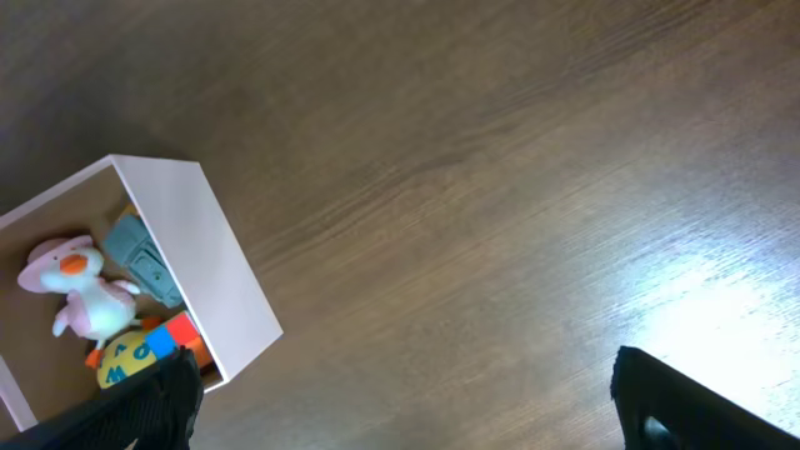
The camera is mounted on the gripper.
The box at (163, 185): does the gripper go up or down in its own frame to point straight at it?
The gripper should go down.
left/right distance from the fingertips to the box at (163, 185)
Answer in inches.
It's 7.5 in left.
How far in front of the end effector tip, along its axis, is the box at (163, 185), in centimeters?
Estimated 23.5 cm.
